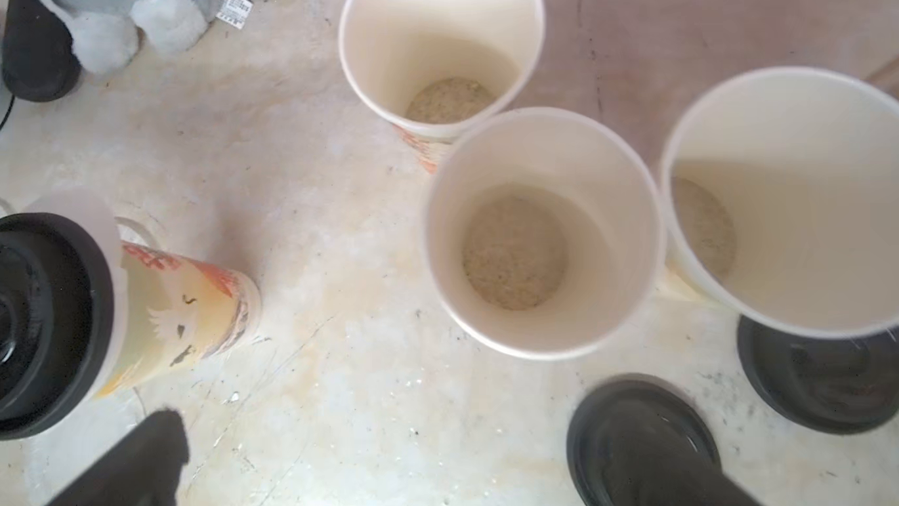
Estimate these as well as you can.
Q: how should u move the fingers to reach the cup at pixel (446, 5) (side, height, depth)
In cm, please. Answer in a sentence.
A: The end effector reaches the cup at pixel (446, 5) with its fingertips after moving 2.7 cm right, 6.7 cm up and 18.4 cm forward.
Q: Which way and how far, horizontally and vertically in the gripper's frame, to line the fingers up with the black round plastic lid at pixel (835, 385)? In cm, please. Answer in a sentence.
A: The sideways and vertical offset from the gripper's axis to the black round plastic lid at pixel (835, 385) is 26.5 cm right and 12.6 cm down.
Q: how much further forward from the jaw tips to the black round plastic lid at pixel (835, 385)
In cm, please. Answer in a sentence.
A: The along-axis distance from the fingertips to the black round plastic lid at pixel (835, 385) works out to 12.8 cm.
